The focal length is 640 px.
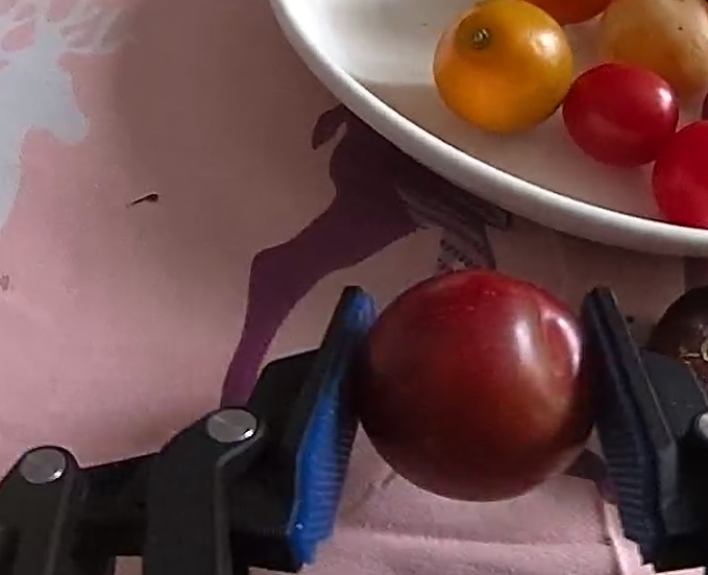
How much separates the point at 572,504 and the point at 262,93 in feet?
0.479

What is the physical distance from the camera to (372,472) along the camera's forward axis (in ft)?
0.454

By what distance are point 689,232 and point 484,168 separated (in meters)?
0.047

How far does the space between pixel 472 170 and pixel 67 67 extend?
5.92 inches

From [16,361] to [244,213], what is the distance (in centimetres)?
7.4

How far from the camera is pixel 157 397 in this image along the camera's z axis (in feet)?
0.479

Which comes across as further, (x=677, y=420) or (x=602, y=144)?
(x=602, y=144)

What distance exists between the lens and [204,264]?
16.4 cm

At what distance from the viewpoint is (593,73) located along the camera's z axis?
15.6cm

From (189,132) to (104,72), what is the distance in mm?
45

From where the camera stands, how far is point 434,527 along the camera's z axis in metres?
0.131

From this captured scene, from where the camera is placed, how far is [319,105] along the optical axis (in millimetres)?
191

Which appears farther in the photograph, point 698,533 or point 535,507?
point 535,507

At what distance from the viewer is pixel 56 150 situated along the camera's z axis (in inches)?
7.09

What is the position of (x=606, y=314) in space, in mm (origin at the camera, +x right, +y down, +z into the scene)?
(42, 6, 104)

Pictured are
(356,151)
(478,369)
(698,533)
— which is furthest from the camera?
(356,151)

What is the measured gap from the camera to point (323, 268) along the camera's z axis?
0.163 m

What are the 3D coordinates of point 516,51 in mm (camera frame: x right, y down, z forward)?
(40, -58, 148)

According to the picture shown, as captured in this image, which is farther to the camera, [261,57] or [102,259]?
[261,57]

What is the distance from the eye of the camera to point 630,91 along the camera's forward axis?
151 millimetres

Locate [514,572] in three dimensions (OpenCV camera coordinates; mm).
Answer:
(31, 62, 125)

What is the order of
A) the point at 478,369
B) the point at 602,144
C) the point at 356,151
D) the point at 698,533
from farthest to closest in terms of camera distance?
the point at 356,151
the point at 602,144
the point at 478,369
the point at 698,533

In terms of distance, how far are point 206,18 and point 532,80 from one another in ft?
0.408
